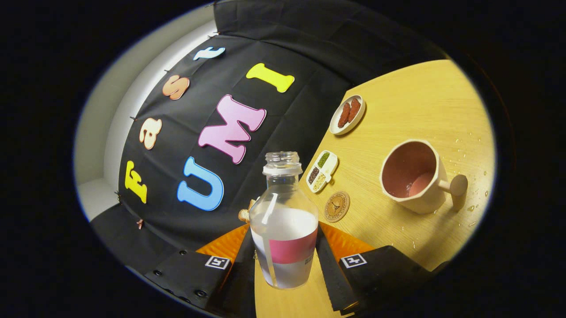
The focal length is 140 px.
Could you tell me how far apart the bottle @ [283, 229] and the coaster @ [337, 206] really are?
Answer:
about 346 mm
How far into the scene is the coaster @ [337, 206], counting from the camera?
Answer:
about 398 mm
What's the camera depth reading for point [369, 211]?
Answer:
about 279 mm
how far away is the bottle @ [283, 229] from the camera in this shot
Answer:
about 98 mm
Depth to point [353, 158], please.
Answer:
about 458 mm
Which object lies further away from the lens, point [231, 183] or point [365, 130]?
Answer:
point [231, 183]
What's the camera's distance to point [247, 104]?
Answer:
about 726 mm
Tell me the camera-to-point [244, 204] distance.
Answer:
about 759 mm
